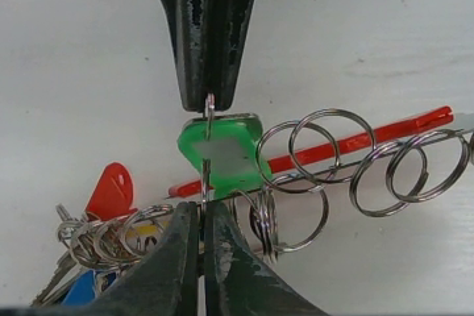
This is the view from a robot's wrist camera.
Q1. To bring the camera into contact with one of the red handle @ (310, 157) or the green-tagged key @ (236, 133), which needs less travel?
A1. the green-tagged key

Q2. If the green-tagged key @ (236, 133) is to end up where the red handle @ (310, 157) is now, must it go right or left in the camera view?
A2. right

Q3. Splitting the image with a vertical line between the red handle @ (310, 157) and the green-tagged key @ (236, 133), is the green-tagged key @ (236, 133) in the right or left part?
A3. left

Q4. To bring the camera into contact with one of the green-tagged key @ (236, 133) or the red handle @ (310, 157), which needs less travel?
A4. the green-tagged key

